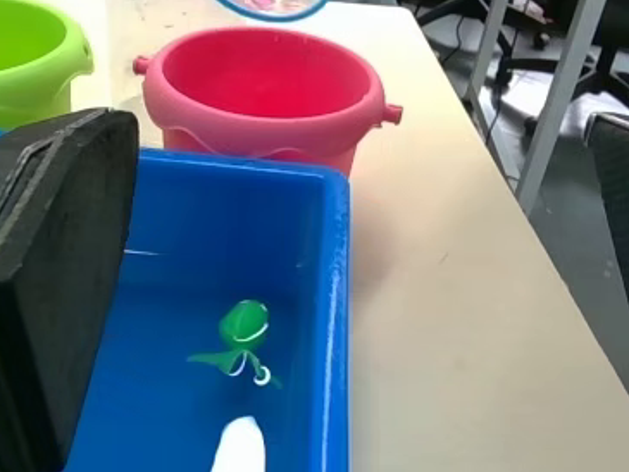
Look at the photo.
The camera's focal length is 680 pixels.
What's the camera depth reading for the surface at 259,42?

34.0 centimetres.

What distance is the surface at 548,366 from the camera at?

31.1 centimetres.

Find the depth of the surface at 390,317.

32.6 centimetres.

